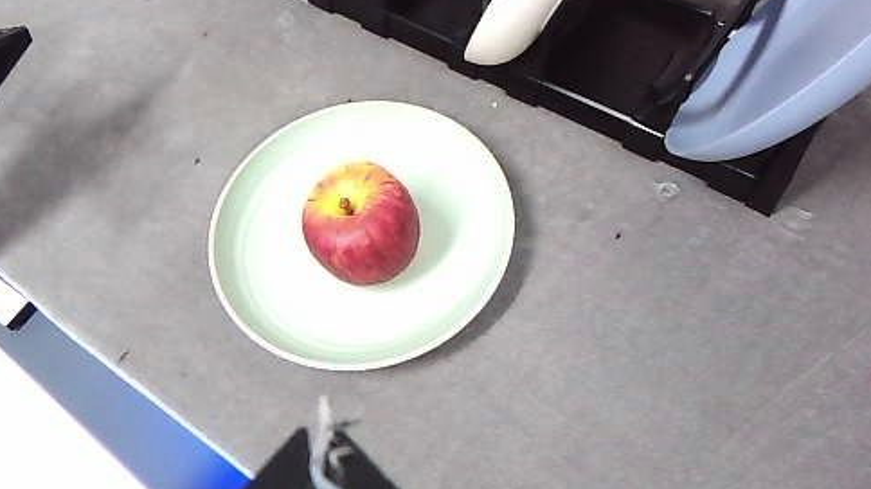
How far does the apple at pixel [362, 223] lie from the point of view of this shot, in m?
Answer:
0.472
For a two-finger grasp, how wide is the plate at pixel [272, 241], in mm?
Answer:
200
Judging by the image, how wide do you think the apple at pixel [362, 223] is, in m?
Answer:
0.075
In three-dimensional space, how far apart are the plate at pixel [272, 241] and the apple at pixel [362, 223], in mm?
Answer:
99
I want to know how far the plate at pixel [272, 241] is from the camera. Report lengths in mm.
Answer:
553
